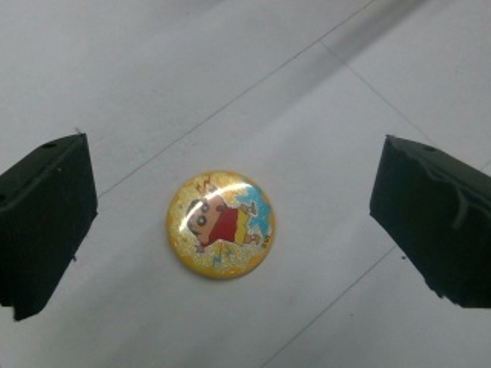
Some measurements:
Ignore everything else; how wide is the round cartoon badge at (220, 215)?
43 mm
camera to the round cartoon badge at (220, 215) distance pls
136 mm
